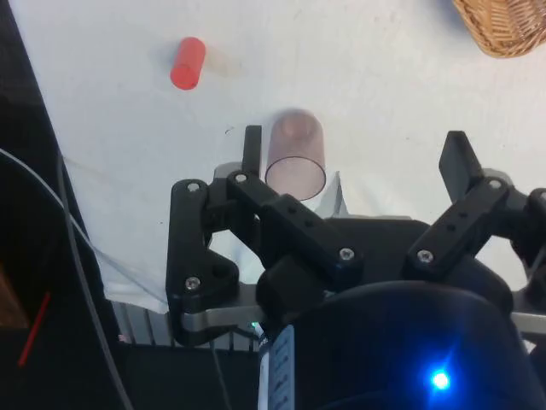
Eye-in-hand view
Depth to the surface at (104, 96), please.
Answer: Roughly 24.7 in.
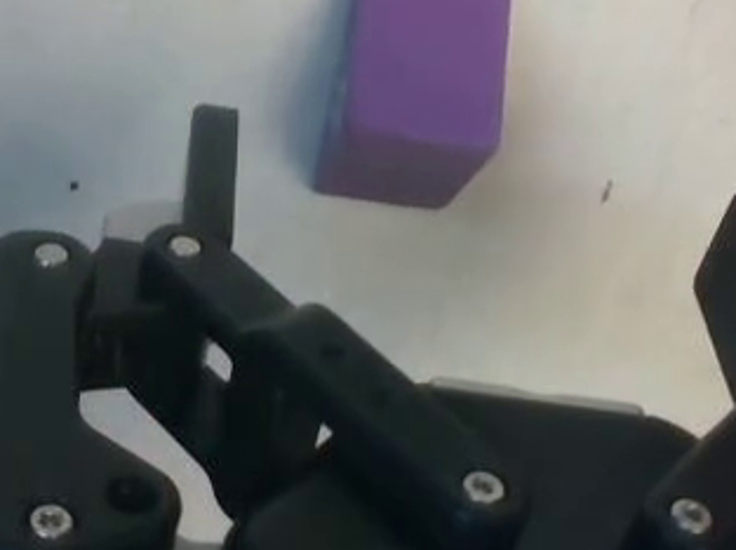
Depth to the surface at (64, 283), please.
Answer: Roughly 6.8 in.
